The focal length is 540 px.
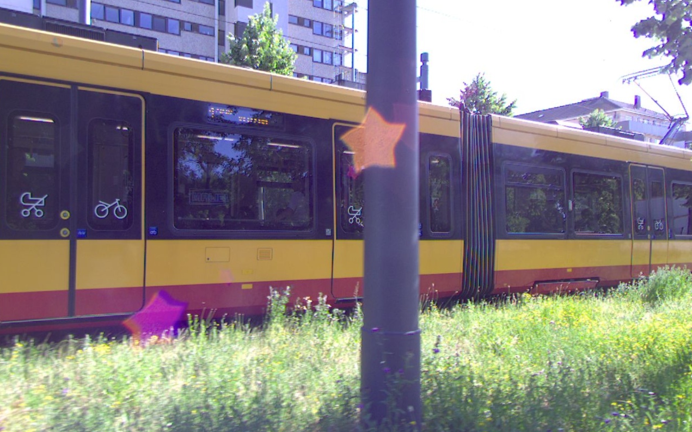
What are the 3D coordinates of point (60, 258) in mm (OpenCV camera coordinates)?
(-2957, 422, 5271)

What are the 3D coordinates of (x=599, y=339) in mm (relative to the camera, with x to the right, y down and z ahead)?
(2745, 1297, 6178)

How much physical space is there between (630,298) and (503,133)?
333 centimetres

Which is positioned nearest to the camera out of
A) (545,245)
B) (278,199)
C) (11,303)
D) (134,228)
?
(11,303)

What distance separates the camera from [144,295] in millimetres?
5777

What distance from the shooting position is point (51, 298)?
5283 millimetres

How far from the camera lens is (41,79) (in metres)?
5.23

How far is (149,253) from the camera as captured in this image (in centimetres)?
584

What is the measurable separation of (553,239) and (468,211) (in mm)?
2394

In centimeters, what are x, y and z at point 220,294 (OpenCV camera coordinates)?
(-153, 92, 641)

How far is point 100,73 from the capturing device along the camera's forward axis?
559 cm

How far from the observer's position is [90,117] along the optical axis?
547 centimetres

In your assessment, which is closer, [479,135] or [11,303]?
[11,303]

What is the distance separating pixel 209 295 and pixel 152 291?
69 cm

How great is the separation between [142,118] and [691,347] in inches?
240

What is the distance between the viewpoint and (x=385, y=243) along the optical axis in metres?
3.14

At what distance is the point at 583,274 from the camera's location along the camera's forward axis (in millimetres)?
11163

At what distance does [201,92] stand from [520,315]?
476cm

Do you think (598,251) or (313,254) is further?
(598,251)

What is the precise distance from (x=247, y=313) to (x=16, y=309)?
138 inches

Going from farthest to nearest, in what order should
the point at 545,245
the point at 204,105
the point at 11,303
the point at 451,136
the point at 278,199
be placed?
the point at 545,245 → the point at 451,136 → the point at 278,199 → the point at 204,105 → the point at 11,303

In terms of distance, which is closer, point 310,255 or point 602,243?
point 310,255

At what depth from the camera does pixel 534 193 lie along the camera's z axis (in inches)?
398
